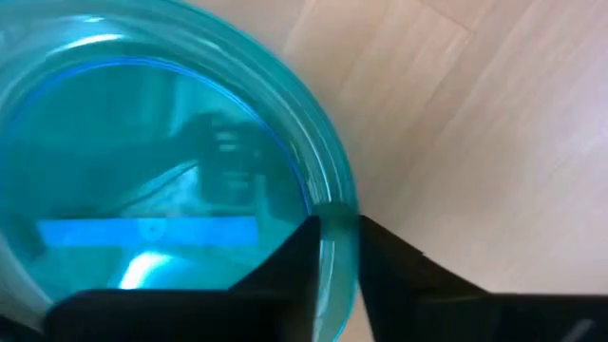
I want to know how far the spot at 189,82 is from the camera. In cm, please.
10.5 cm.

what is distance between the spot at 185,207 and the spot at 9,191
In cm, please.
7.4 cm.

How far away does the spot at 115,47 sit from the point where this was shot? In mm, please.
103 mm.

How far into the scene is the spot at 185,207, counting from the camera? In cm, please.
12.1 cm.

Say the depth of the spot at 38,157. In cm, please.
11.9 cm.

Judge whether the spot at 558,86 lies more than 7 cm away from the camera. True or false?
True.

